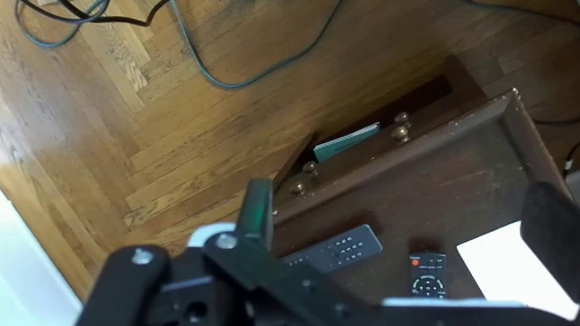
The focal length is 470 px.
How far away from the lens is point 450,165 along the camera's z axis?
1.959 feet

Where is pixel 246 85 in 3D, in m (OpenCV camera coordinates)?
(-0.123, -0.225, 1.339)

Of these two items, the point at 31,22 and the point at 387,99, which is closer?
the point at 387,99

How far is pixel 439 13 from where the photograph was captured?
113.3cm

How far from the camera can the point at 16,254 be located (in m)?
1.717

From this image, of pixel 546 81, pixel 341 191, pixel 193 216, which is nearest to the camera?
pixel 341 191

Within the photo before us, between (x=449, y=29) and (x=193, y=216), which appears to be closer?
(x=449, y=29)

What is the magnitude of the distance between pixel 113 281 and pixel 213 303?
0.026 meters

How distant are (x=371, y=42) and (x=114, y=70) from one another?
0.797m

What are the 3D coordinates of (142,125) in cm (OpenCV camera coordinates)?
(-46.7, -11.9, 149.5)

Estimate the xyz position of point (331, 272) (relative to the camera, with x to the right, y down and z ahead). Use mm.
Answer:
(61, 160, 692)

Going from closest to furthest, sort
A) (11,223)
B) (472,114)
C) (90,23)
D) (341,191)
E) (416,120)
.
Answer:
(472,114) → (341,191) → (416,120) → (90,23) → (11,223)

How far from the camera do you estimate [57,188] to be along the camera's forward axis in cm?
168.5

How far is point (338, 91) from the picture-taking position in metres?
1.267

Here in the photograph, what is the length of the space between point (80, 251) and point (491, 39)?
1558 mm

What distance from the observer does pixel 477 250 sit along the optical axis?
62.5 centimetres

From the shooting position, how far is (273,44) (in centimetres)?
127.4

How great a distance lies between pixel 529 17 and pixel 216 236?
3.917 feet

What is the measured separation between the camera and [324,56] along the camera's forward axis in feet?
4.086

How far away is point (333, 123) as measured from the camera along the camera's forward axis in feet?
4.274

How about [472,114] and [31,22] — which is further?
[31,22]

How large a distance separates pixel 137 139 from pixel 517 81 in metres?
1.132

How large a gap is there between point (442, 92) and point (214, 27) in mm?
664
